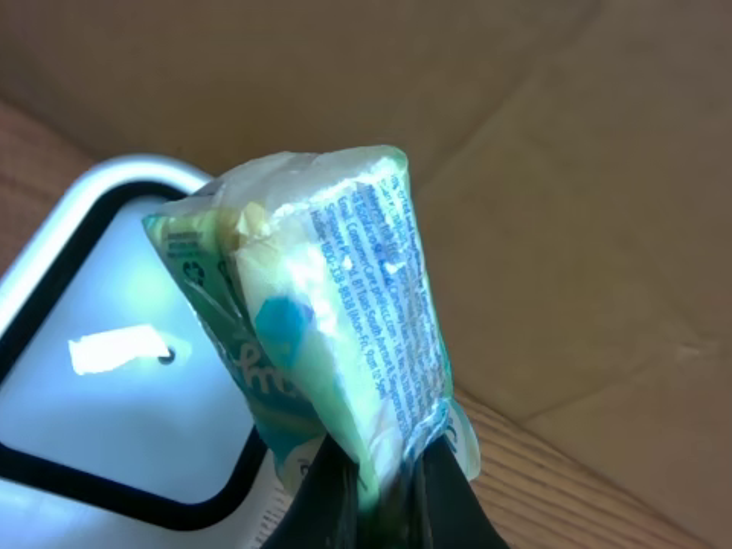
<question>how far is the spot at pixel (500, 162) from the spot at pixel (134, 200) in real life
Reply in plain English.</question>
<answer>Close to 0.123 m.</answer>
<question>Compute the norm of the vector from the spot at pixel (322, 513) to the spot at pixel (224, 456). Reply in plain English.</question>
<answer>About 0.089 m, straight-line.</answer>
<question>Estimate the distance that separates the spot at pixel (648, 369) and the spot at pixel (427, 430). Reply in plain English.</question>
<answer>I'd say 0.190 m.</answer>
<question>whether the spot at pixel (427, 430) is farther from the viewer than the spot at pixel (648, 369)</question>
<answer>no</answer>
<question>Compared with the spot at pixel (224, 456), is the spot at pixel (452, 70) farther from the camera?</question>
<answer>yes</answer>
